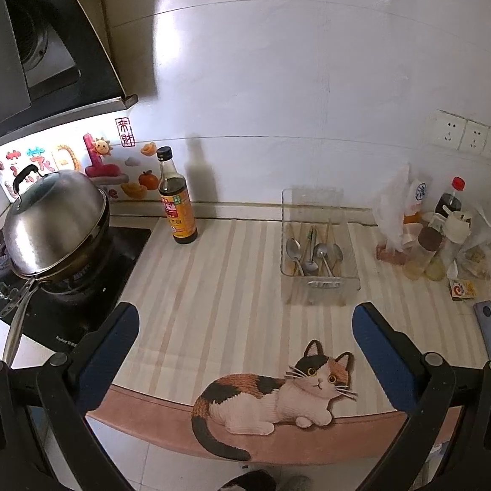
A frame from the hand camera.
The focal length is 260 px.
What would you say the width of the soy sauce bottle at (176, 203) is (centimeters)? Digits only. 6.3
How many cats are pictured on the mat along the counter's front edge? One cat
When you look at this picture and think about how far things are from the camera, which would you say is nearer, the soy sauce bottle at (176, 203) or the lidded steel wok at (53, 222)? lidded steel wok
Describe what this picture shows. A gripper's two jaws reach over a kitchen counter with a striped cover and a cat design, with a covered pan on a stove to the left, a dark sauce bottle near the wall, a clear rack of utensils and a cluster of condiments on the right.
